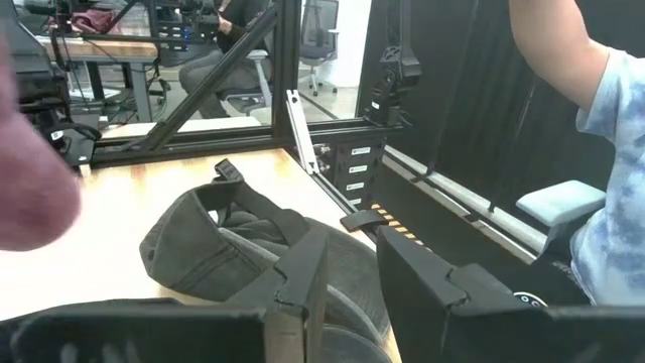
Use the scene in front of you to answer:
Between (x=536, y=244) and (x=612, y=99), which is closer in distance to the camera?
(x=612, y=99)

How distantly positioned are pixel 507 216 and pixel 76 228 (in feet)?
7.196

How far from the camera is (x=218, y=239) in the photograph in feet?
0.803

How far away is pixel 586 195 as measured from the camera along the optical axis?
0.765m

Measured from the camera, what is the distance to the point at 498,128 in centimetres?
195.5

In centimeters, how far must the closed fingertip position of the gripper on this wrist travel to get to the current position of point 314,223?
26.4

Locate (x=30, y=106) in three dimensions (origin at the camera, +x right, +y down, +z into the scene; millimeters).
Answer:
(-384, -102, 422)

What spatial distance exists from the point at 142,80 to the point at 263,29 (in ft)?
4.942

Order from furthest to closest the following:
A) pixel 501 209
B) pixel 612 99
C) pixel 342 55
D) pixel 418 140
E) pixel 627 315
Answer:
1. pixel 342 55
2. pixel 418 140
3. pixel 501 209
4. pixel 612 99
5. pixel 627 315

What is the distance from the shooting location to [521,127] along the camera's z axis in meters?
1.830

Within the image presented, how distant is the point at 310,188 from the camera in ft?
1.630

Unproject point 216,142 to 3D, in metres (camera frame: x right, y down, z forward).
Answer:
(-0.189, -0.074, 0.569)

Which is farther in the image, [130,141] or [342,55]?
[342,55]

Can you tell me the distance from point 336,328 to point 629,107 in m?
0.564

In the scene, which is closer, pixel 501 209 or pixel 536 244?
pixel 536 244

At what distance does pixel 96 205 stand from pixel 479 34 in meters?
2.126

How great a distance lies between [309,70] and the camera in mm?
3708

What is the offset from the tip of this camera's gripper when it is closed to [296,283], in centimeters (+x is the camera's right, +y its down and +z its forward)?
(-1.6, 0.1, -4.4)

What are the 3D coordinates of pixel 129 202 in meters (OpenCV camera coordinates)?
(-0.253, 0.022, 0.422)

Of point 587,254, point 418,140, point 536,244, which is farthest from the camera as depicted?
point 418,140

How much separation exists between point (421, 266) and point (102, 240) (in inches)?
15.24

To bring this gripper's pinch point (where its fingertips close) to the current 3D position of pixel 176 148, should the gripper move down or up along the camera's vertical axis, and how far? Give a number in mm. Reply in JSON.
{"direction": "up", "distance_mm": 78}

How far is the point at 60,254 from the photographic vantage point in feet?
1.078

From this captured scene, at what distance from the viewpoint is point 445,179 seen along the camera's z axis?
7.866ft

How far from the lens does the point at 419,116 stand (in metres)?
2.495

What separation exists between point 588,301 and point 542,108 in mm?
1409

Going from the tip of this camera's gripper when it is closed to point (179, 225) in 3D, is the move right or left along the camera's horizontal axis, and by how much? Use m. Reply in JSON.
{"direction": "left", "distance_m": 0.124}
